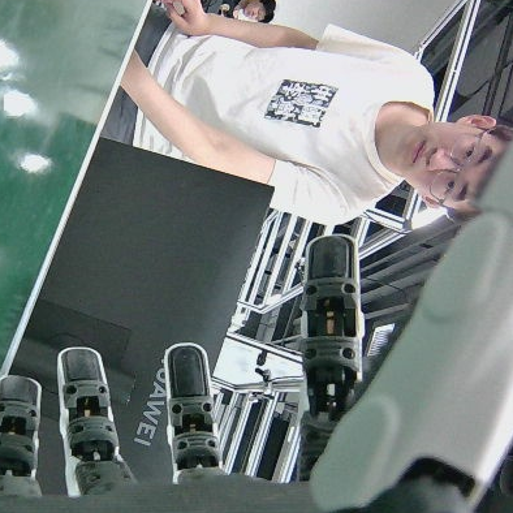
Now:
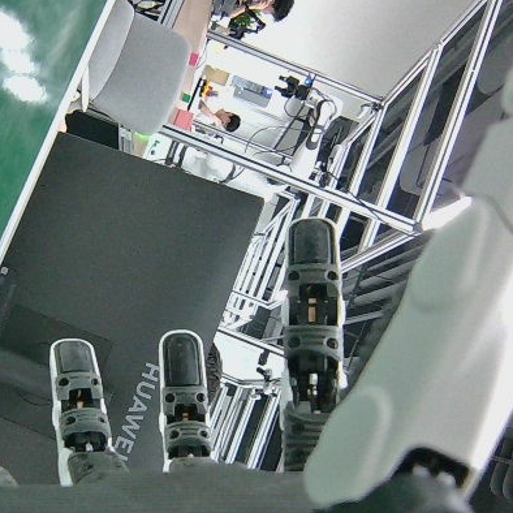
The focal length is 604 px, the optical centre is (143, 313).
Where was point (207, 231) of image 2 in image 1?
[217, 223]
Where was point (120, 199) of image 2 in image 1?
[131, 195]
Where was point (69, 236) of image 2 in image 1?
[83, 232]
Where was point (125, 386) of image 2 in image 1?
[143, 376]
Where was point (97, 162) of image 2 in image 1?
[107, 159]
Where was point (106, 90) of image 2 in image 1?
hidden
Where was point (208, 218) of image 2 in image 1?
[218, 210]
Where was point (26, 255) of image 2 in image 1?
hidden
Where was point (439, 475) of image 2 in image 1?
on the gripper
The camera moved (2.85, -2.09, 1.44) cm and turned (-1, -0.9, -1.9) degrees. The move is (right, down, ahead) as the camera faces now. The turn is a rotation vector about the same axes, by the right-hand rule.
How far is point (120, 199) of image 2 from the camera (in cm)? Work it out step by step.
Match in image 1: (131, 195)
Lens distortion: small
Without the rotation = (131, 195) rotated by (1, 0.9, 1.9) degrees = (145, 184)
Disparity in x = 145 - 120 = 25 px
Pixels from centre = 145 - 143 = 2 px
Depth = (focal length × move right - pixels from centre × move ahead) / disparity = (604 × 2.85 - 2 × 1.44) / 25 = (1721.4 - 2.88) / 25 = 1718.52 / 25 = 68.7 cm
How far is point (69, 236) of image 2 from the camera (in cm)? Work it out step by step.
Match in image 1: (83, 232)
Lens distortion: small
Without the rotation = (83, 232) rotated by (1, 0.9, 1.9) degrees = (95, 220)
Disparity in x = 95 - 69 = 26 px
Pixels from centre = 95 - 143 = -48 px
Depth = (focal length × move right - pixels from centre × move ahead) / disparity = (604 × 2.85 - (-48) × 1.44) / 26 = (1721.4 - (-69.12)) / 26 = 1790.52 / 26 = 68.9 cm
